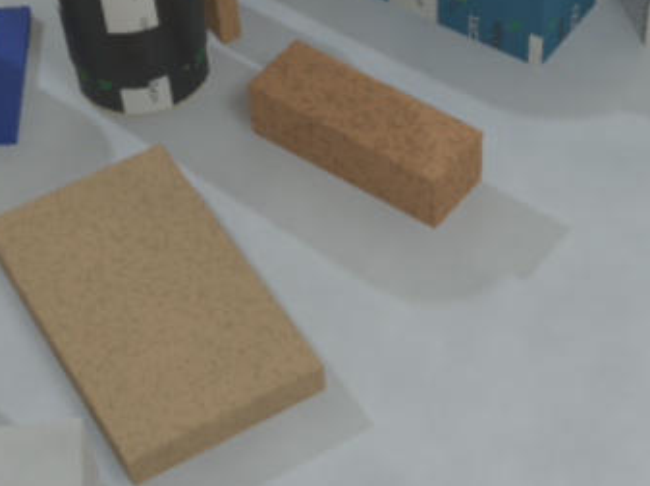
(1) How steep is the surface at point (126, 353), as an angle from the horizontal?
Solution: 0°
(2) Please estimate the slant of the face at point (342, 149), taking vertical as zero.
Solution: 0°
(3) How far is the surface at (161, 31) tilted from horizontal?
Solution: 90°
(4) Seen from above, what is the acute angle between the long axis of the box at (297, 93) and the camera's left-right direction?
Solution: 37°
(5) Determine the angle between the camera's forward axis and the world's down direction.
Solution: 40°
